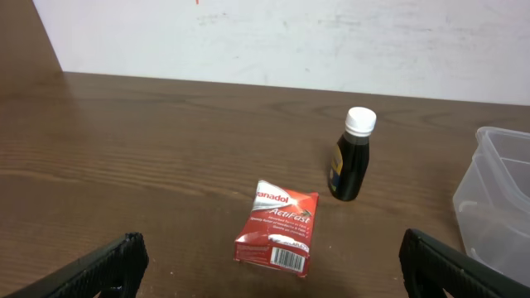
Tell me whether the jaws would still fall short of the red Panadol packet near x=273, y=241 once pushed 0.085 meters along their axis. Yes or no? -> Yes
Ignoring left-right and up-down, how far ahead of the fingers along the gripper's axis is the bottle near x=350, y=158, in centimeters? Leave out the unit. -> 18.6
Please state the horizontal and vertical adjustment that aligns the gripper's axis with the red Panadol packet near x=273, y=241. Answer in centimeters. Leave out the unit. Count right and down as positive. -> 0.7, 10.7
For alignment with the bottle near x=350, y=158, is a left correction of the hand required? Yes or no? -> No
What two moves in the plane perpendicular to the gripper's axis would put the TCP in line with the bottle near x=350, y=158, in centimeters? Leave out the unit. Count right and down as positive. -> 9.1, 6.4
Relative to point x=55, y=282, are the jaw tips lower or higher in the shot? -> Higher
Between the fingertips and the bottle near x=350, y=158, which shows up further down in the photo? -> The fingertips
